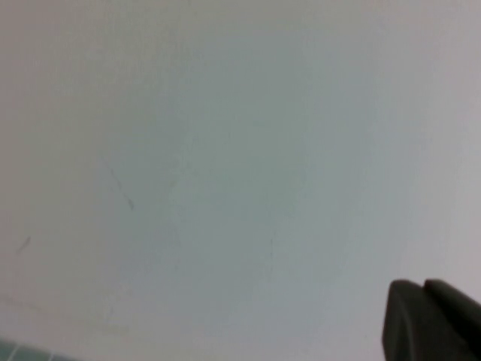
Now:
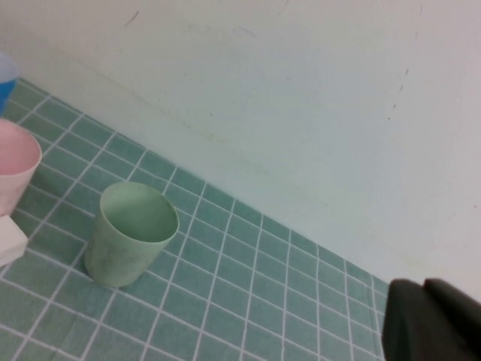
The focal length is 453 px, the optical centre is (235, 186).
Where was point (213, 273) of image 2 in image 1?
out of view
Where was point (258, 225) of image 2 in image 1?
out of view
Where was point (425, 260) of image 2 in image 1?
out of view
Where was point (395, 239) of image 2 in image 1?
out of view
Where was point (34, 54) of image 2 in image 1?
out of view
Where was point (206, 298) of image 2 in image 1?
out of view
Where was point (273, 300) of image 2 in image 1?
out of view
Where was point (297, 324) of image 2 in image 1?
out of view
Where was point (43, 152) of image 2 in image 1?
out of view
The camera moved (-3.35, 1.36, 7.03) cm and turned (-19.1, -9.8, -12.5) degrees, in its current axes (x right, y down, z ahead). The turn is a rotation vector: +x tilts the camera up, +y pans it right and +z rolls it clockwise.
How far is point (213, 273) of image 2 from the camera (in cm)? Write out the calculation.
Match in image 1: out of view, so can't triangulate
Estimated depth ≈ 55.6 cm
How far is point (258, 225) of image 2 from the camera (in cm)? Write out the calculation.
Match in image 1: out of view, so can't triangulate
Estimated depth ≈ 67.7 cm
